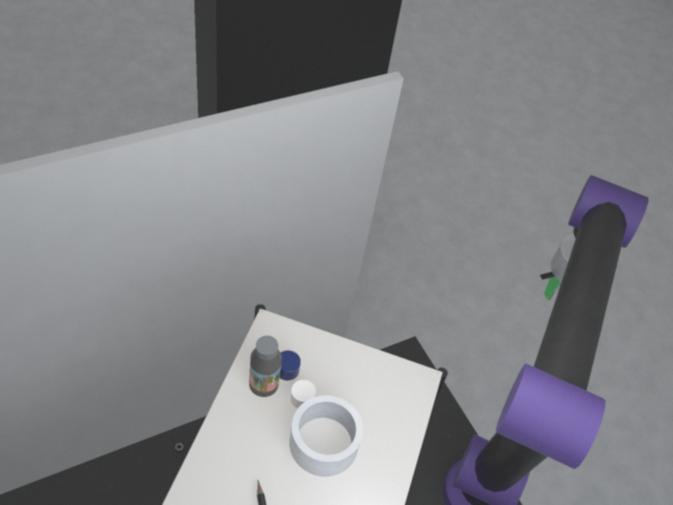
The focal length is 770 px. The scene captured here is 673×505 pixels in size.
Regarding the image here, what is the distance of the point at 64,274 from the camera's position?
1304 millimetres

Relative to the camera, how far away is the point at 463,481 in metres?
1.252

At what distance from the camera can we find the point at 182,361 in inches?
66.52

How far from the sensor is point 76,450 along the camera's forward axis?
1.770m

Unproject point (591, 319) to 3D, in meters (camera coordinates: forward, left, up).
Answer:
(1.047, -0.345, -0.090)

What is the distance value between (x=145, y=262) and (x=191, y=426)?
30.4cm

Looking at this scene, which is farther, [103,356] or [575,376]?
[103,356]

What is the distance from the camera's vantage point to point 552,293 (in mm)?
1515

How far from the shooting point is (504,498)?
123.6 cm

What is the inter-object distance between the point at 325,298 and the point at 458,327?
3.235 feet

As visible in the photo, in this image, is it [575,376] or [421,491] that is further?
[421,491]

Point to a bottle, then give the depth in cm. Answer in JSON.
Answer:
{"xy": [265, 367], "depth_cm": 102.9}

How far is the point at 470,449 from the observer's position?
49.40 inches

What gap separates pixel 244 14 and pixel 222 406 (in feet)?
3.758

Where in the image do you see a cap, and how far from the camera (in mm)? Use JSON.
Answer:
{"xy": [302, 392], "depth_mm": 1074}

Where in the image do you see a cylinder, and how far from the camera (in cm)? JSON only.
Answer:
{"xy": [289, 365], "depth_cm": 109.5}

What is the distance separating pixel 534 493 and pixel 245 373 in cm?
148.9

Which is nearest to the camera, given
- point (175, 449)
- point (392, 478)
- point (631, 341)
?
point (392, 478)

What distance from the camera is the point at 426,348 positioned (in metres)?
2.571

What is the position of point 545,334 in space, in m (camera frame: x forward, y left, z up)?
(1.048, -0.283, -0.111)
